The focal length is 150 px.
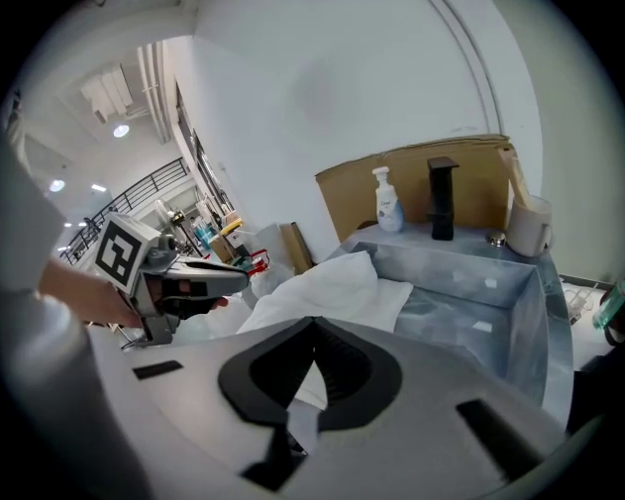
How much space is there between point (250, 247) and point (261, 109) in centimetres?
124.9

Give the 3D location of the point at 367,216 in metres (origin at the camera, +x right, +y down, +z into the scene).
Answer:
(0.199, -0.120, 0.508)

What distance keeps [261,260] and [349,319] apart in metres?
0.622

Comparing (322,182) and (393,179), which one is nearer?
(393,179)

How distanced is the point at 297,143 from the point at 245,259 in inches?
73.99

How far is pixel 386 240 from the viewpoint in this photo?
0.366 metres

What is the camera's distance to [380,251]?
0.378 metres

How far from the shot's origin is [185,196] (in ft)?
14.646

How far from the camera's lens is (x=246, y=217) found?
5.489 feet

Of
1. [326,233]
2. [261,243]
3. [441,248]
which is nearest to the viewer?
[441,248]

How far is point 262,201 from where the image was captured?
3.669 feet

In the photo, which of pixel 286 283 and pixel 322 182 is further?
pixel 322 182

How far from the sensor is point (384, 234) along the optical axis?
388 millimetres

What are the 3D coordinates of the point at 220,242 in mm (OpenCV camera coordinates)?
(-1408, -114, 2077)

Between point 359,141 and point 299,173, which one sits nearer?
point 359,141

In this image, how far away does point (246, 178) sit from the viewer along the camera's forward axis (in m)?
1.110

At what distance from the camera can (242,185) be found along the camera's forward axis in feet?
4.109

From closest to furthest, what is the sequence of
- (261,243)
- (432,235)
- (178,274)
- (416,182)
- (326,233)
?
(178,274) → (432,235) → (416,182) → (326,233) → (261,243)

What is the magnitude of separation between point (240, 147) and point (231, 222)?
1.629 metres

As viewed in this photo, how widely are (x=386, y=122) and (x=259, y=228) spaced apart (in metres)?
1.469

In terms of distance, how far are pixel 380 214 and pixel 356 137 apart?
0.859ft

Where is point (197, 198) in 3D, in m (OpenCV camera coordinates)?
(-4.258, -1.876, 4.567)

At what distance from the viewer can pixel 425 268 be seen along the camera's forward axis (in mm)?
303
